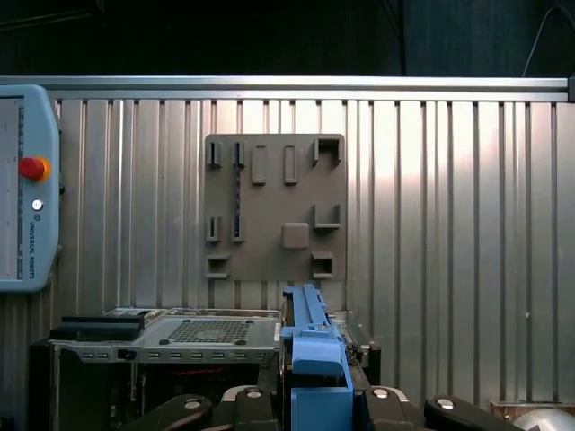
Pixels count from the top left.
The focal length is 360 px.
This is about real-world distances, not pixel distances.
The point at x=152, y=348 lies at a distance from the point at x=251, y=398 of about 29.3 cm.
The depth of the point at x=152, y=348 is 35.8 cm.
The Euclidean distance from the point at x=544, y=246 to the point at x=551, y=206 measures 6.1 cm.
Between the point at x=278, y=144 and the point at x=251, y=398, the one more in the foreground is the point at x=251, y=398.
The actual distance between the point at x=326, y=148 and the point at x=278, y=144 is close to 7.2 cm.
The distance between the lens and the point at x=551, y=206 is 53.3 cm.
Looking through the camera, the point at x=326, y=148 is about 52.3 cm away.
